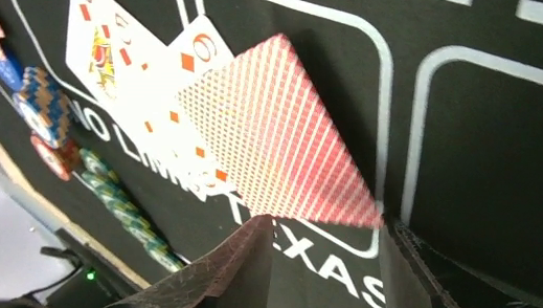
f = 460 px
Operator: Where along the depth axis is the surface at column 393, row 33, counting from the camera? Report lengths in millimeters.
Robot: 103 mm
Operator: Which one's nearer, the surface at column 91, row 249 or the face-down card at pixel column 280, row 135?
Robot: the face-down card at pixel column 280, row 135
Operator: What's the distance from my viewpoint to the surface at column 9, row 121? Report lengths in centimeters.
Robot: 45 cm
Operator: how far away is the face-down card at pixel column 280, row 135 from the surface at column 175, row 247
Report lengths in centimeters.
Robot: 21 cm
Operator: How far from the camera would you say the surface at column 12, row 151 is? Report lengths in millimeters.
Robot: 534 mm
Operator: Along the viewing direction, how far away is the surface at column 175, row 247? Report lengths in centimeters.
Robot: 33 cm
